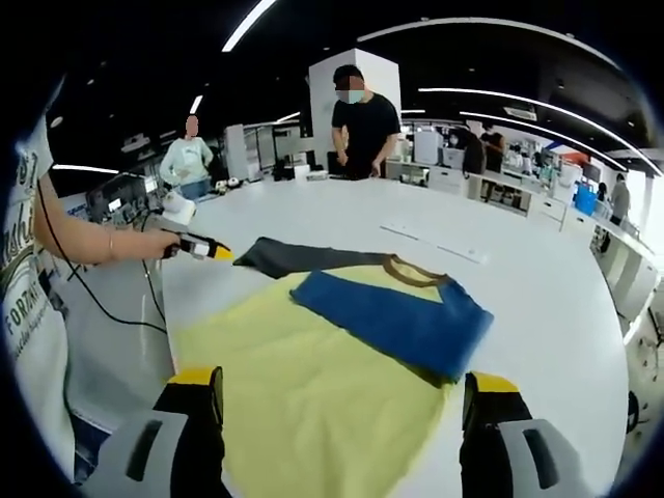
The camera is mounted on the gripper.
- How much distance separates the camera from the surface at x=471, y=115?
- 396.9 cm
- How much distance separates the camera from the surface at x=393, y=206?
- 76.0 cm
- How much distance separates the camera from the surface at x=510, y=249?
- 46.5 cm
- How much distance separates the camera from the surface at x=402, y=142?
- 235.1 cm
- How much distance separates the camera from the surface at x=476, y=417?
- 5.7 cm
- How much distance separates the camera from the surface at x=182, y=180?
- 134.3 cm
